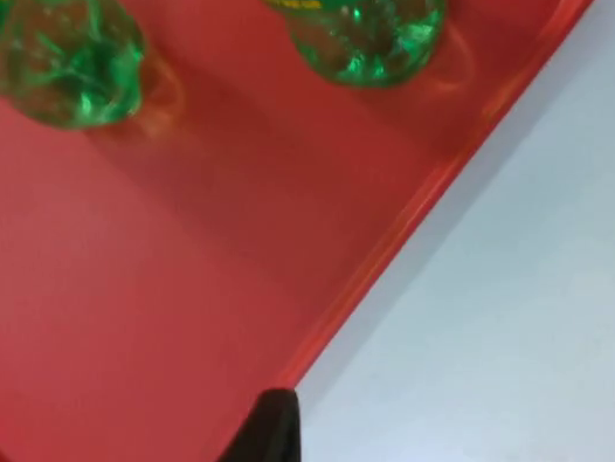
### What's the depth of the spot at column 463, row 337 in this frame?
28.8 cm

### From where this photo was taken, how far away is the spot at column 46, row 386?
33.4 cm

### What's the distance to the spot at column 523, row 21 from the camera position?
28.7 cm

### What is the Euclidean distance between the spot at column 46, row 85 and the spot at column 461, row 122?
16.2 cm

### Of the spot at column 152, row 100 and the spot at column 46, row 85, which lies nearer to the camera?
The spot at column 46, row 85

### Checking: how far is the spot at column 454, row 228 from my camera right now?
29.2 cm

